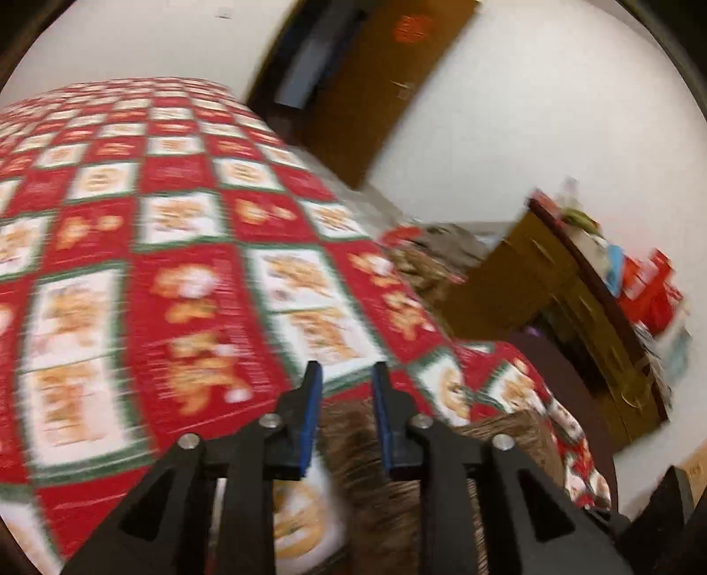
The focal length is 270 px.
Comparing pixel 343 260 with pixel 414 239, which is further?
pixel 414 239

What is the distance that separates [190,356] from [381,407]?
0.13m

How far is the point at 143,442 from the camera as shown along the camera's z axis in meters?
0.10

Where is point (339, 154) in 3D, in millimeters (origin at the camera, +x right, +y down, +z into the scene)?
(-52, -1288, 2124)

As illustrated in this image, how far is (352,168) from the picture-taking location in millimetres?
2073

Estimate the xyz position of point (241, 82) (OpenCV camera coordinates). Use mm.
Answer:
(-783, -1662, 1436)

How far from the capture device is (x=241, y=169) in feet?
1.05

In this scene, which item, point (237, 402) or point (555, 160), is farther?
point (555, 160)

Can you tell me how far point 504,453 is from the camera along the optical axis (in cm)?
6.0

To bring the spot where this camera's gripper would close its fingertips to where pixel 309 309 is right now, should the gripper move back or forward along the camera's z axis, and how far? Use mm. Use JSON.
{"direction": "forward", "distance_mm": 91}

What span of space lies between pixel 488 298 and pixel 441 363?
0.95m

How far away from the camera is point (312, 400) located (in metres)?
0.09

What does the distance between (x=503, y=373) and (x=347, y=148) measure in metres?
2.26

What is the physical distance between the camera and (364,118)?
1.85m

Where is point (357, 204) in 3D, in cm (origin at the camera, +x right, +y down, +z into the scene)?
(9.5, -73.5, 194.8)

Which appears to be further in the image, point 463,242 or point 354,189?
point 354,189

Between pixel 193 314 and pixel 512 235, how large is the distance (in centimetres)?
111.9

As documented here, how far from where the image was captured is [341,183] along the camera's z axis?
210.2cm

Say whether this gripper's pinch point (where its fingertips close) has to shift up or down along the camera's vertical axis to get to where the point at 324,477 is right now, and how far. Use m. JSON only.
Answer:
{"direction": "down", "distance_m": 0.070}

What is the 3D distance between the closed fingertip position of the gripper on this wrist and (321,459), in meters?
0.06

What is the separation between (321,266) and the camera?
265 mm

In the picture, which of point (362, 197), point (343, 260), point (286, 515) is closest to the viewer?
point (286, 515)

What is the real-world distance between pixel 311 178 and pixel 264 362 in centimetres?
34.0

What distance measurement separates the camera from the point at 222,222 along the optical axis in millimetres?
239

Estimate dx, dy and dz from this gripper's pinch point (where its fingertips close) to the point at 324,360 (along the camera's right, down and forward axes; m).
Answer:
(-0.015, 0.008, 0.064)

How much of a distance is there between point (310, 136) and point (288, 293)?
2.64 metres

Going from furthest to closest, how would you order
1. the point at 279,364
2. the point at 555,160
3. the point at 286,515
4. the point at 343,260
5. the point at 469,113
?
the point at 469,113 → the point at 555,160 → the point at 343,260 → the point at 279,364 → the point at 286,515
